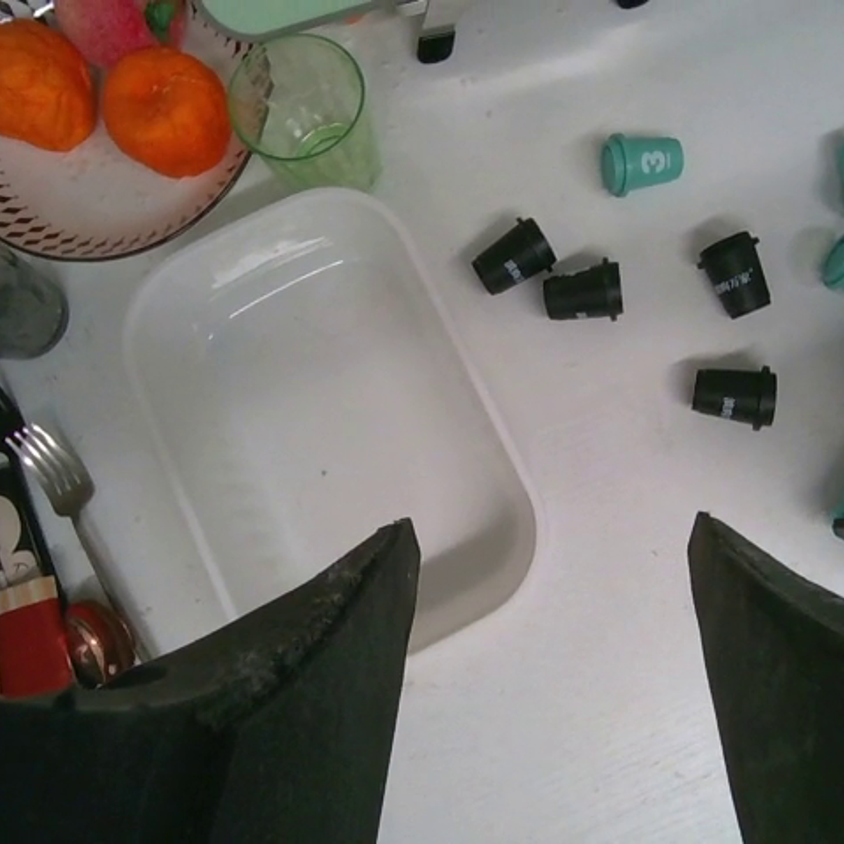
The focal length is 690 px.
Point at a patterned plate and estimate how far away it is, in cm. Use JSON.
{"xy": [87, 203], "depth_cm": 42.5}
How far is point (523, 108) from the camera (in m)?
0.43
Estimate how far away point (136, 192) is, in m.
0.43
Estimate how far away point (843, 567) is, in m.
0.39
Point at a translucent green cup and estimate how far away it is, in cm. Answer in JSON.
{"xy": [298, 88], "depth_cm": 39.3}
